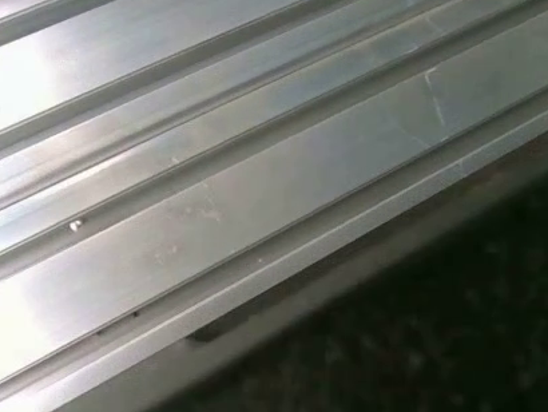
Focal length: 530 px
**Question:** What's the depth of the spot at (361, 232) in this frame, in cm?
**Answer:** approx. 21.2 cm

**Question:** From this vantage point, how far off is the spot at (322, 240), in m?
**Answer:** approx. 0.209 m

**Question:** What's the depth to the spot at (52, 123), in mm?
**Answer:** approx. 199 mm

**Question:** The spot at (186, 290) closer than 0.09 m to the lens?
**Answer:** no

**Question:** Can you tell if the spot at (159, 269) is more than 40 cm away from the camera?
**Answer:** no

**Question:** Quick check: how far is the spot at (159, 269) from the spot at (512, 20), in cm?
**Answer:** approx. 19.3 cm

